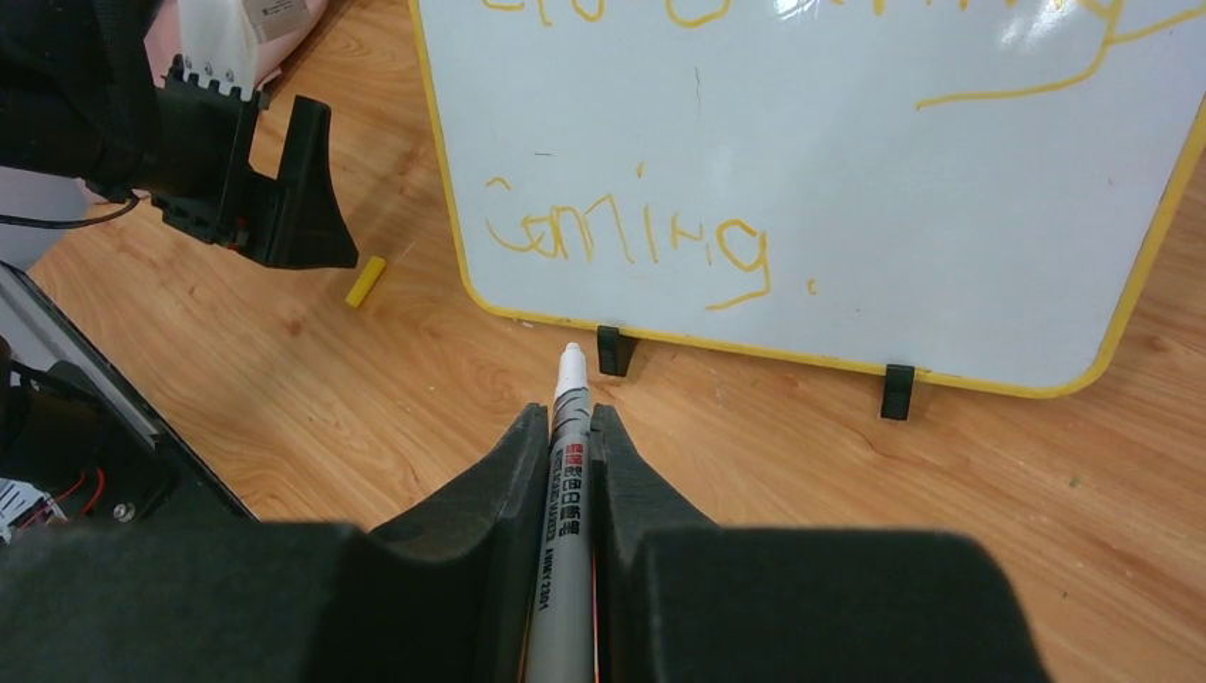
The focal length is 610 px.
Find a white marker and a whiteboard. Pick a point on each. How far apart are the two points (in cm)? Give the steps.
White marker: at (559, 636), depth ≈ 8.5 cm
Whiteboard: at (844, 184), depth ≈ 27.8 cm
Difference in the image plane ≈ 16.3 cm
Depth difference = 27.8 − 8.5 = 19.3 cm
Total distance = √(difference in the image plane² + depth difference²) = √(16.3² + 19.3²) = 25.3 cm
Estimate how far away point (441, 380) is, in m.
0.419
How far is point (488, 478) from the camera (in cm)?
9.7
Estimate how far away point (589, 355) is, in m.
0.396
